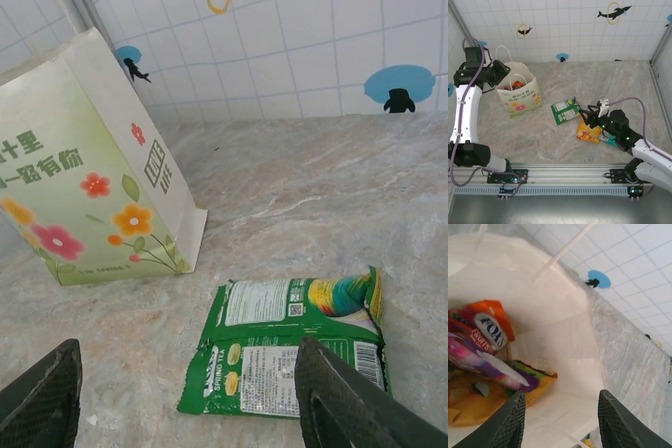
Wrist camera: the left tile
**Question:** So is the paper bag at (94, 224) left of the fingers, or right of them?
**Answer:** Left

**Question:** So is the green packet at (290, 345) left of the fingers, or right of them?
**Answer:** Right

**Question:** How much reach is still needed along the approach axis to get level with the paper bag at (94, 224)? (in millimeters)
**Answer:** 277 mm

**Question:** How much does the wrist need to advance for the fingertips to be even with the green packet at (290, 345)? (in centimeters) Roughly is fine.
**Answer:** 14 cm

